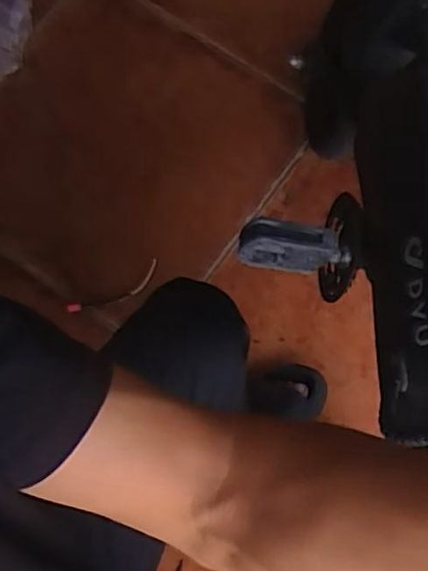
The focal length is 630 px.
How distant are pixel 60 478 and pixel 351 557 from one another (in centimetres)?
13.1

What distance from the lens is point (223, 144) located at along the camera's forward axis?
3.514 ft

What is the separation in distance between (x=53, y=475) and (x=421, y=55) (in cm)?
61.8

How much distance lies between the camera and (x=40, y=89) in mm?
1097

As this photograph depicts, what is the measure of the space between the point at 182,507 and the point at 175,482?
0.017 meters

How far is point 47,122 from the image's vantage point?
43.24 inches

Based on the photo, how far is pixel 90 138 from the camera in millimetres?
1094

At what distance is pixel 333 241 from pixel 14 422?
1.352ft

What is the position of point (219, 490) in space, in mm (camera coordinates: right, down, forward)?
(3, 98, 290)

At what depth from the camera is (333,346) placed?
3.203 ft

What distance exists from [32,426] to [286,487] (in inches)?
4.45

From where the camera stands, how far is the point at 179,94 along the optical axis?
3.595 feet

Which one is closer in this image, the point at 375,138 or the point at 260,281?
the point at 375,138

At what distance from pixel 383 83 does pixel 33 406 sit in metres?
0.651

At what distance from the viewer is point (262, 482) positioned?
28.0 centimetres

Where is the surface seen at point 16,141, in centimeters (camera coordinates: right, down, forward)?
(-32.4, -23.0, 110.4)

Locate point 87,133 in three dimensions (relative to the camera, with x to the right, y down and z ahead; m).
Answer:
(-0.205, -0.243, 1.095)

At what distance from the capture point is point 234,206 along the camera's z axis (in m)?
1.049

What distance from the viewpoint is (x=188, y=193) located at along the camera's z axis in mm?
1069
